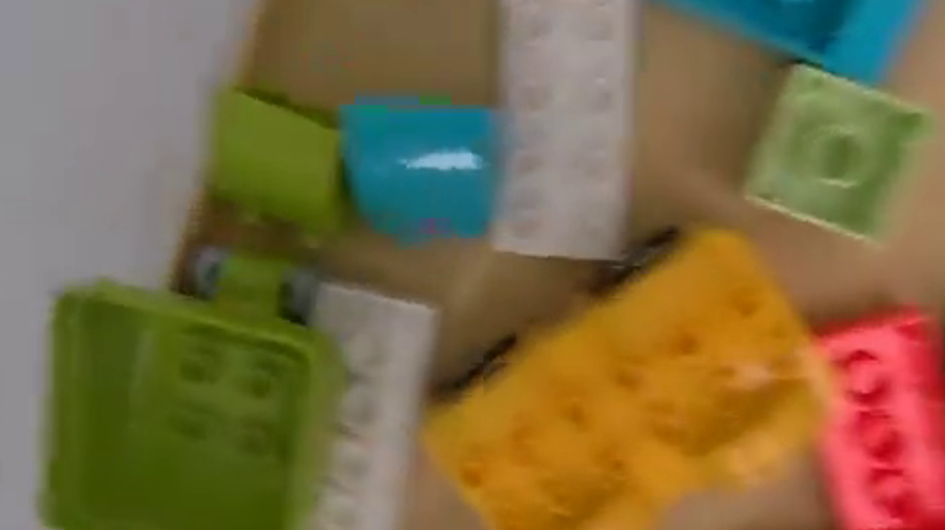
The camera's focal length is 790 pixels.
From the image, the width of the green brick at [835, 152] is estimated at 3.2 cm.
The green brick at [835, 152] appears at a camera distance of 18.1 cm.
